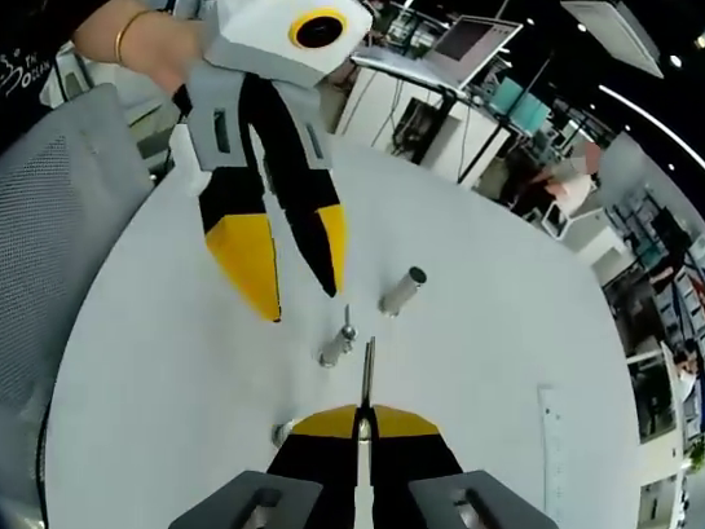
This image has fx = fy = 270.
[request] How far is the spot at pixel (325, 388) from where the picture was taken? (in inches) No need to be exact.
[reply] Along the camera's viewing axis, the spot at pixel (325, 388) is 9 inches out.
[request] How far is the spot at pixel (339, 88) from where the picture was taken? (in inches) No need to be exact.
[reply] Along the camera's viewing axis, the spot at pixel (339, 88) is 123 inches out.
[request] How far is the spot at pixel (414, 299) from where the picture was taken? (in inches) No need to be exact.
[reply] Along the camera's viewing axis, the spot at pixel (414, 299) is 13 inches out.
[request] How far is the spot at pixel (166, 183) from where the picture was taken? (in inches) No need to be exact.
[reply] Along the camera's viewing axis, the spot at pixel (166, 183) is 12 inches out.
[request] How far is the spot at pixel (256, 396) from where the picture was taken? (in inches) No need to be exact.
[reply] Along the camera's viewing axis, the spot at pixel (256, 396) is 8 inches out.
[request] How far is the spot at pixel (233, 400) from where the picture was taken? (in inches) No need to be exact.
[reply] Along the camera's viewing axis, the spot at pixel (233, 400) is 7 inches out.
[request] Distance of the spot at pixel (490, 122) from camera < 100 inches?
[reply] yes
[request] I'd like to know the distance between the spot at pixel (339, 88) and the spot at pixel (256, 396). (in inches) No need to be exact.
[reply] Going straight from the spot at pixel (339, 88) to the spot at pixel (256, 396) covers 152 inches.
